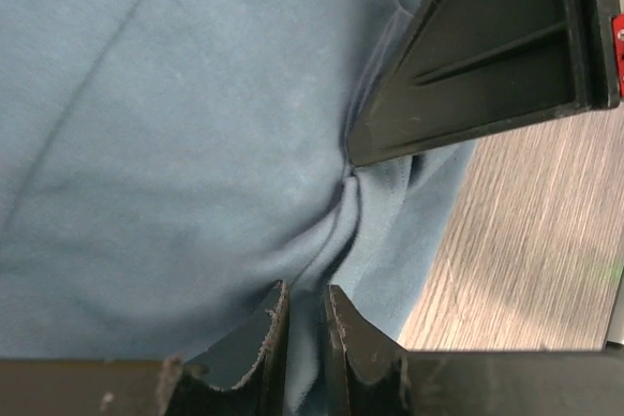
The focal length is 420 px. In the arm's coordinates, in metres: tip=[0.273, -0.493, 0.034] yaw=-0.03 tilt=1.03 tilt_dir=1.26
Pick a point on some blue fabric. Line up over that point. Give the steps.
Blue fabric: pixel (162, 173)
Going straight down, the gripper lands at: (301, 290)
Error right in the image ≈ -0.049 m
Error up in the image ≈ 0.038 m
Image right, in the arm's axes = (cos(yaw), sin(yaw)) = (cos(-0.03), sin(-0.03)) = (1.000, -0.030)
Image up, in the arm's axes = (-sin(yaw), cos(yaw)) = (0.030, 1.000)
Move = error right × image right + error up × image up = -0.049 × (1.000, -0.030) + 0.038 × (0.030, 1.000) = (-0.048, 0.039) m
Target = tip + move = (0.273, -0.493) + (-0.048, 0.039) = (0.225, -0.454) m
Distance to move = √((-0.048)² + 0.039²) = 0.062 m
Lined up to begin with (within 0.02 m)? 0.062 ≥ 0.02, so no
